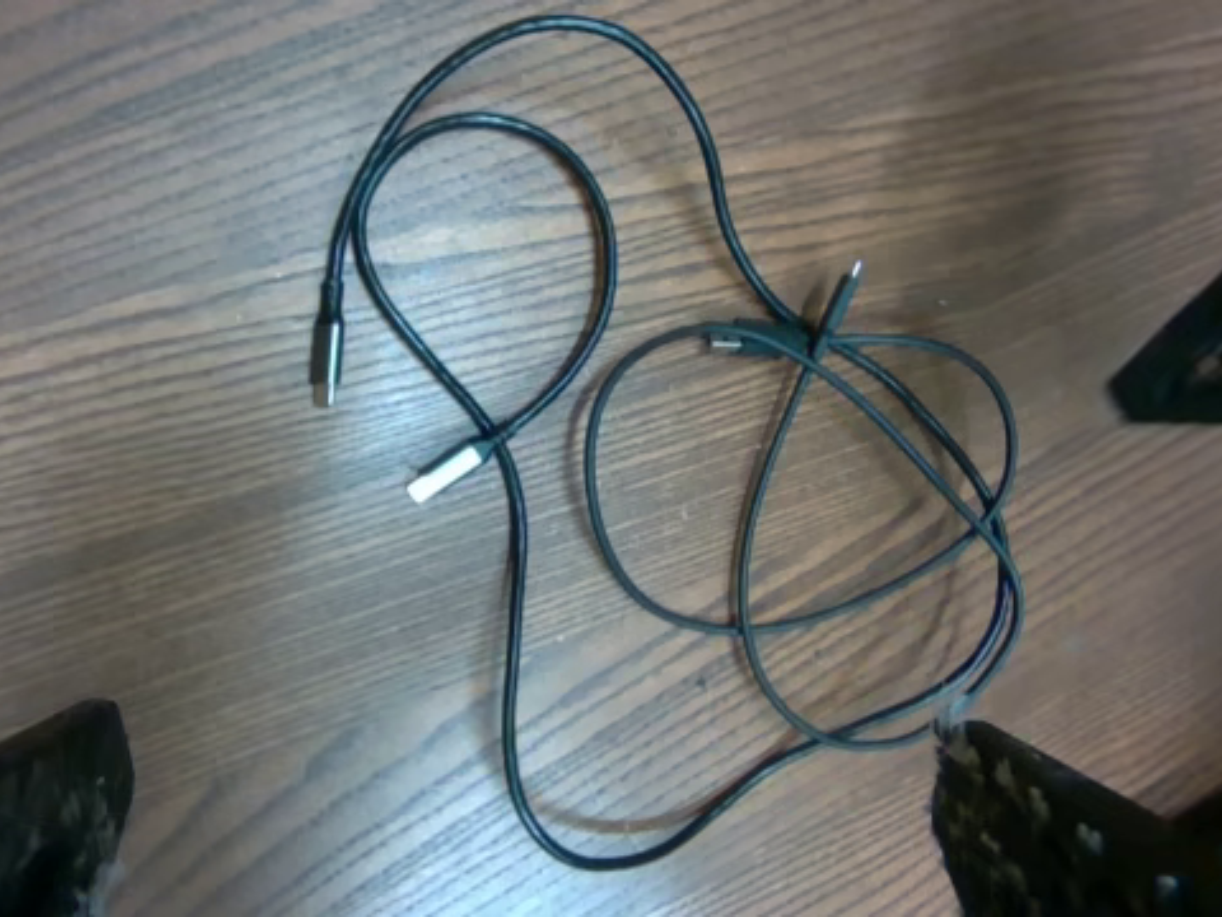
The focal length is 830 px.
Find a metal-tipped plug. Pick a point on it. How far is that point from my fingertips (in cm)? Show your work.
Where the fingertips would meet: at (536, 752), depth ≈ 9.5 cm
Metal-tipped plug: at (467, 457), depth ≈ 29.8 cm
Forward = object depth - fingertip depth = 29.8 - 9.5 = 20.3 cm
Right of the fingertips ≈ -2.7 cm
Down from the fingertips ≈ -3.5 cm
Straight-line distance = √(forward² + right² + down²) = √(20.3² + (-2.7)² + (-3.5)²) = 20.8 cm
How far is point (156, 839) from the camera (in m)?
0.282
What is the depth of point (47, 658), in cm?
27.0
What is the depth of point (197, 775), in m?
0.285
